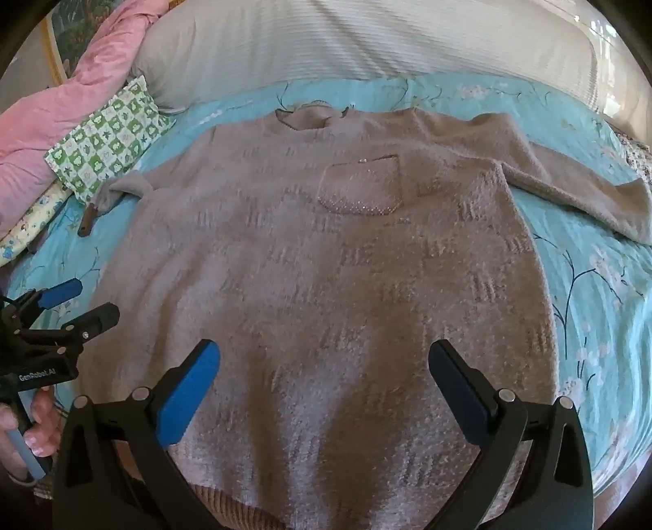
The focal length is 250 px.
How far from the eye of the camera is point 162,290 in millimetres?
195

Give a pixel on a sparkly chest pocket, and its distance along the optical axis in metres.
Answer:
[361,190], 0.230 metres

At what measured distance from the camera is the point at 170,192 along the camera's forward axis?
278 millimetres

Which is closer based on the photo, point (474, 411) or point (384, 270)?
point (474, 411)

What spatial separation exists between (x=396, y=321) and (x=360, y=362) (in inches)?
1.31

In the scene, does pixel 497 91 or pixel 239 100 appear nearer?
pixel 497 91

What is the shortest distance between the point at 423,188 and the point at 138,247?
31.1 centimetres

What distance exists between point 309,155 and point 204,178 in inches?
5.42

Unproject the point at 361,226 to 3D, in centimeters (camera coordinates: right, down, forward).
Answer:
(2.9, -4.1, 20.5)

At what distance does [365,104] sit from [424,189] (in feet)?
0.819

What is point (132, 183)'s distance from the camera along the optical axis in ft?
1.065

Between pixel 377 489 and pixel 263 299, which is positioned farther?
pixel 263 299

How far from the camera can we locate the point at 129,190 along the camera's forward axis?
1.063ft

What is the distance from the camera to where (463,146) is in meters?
0.229

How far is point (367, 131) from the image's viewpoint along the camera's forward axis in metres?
0.305

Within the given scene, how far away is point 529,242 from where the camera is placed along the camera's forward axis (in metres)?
0.145

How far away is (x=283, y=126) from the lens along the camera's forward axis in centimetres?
33.4

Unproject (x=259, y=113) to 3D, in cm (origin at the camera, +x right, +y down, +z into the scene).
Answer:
(-12.3, -29.9, 38.5)
